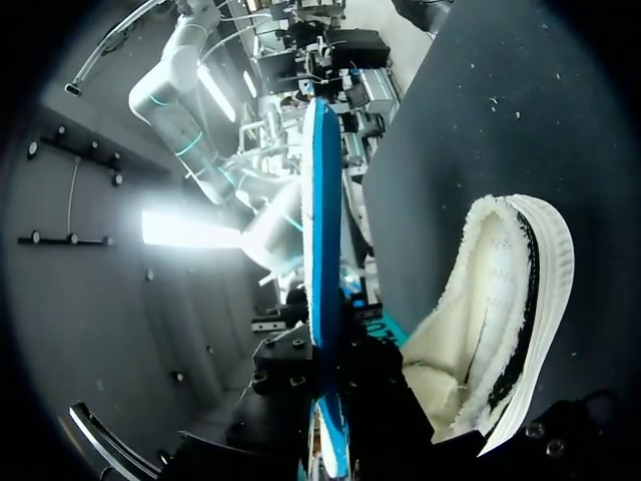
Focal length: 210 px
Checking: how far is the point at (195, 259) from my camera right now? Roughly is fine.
2.8m.

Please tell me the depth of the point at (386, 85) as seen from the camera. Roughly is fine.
1.4m.

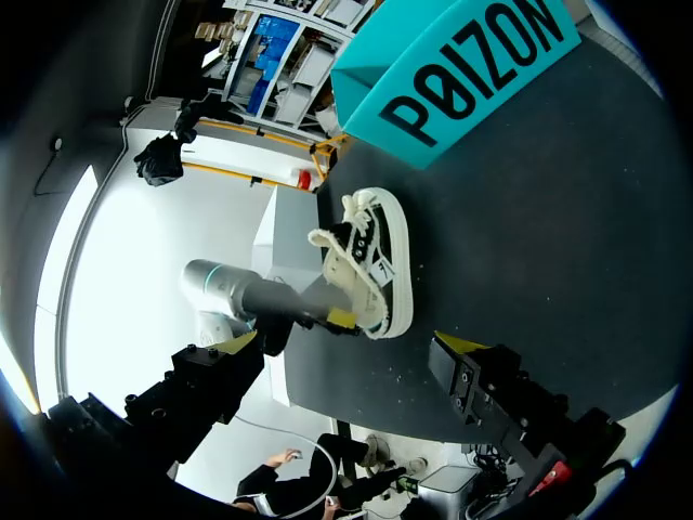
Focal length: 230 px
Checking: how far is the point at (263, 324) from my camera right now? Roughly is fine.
0.3m.

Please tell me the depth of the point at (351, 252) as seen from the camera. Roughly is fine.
0.3m.

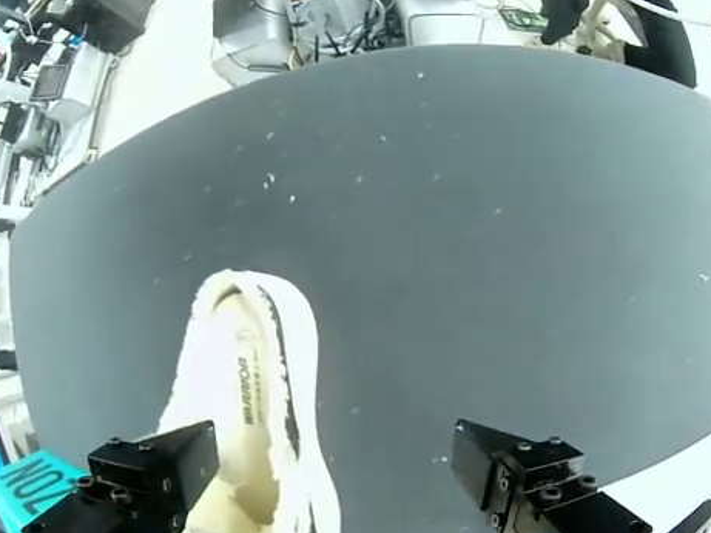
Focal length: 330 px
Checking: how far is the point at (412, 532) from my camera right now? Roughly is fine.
0.2m.

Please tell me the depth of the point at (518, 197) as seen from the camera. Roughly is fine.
0.2m.

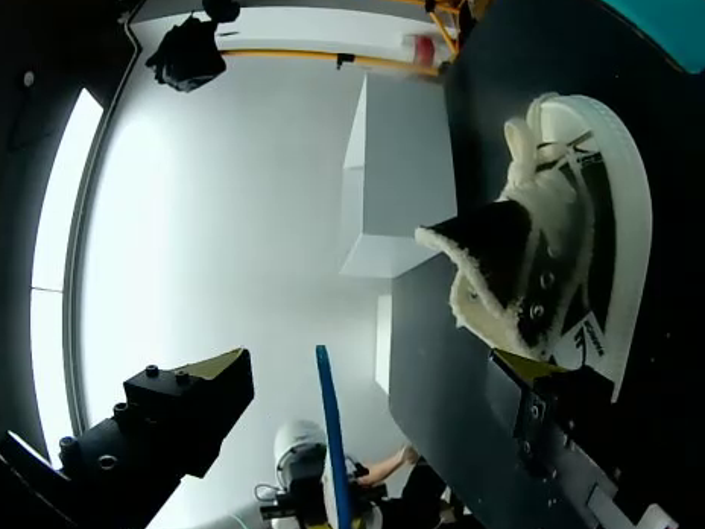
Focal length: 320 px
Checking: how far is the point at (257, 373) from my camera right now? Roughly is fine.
1.6m.

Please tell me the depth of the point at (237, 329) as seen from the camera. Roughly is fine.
1.6m.

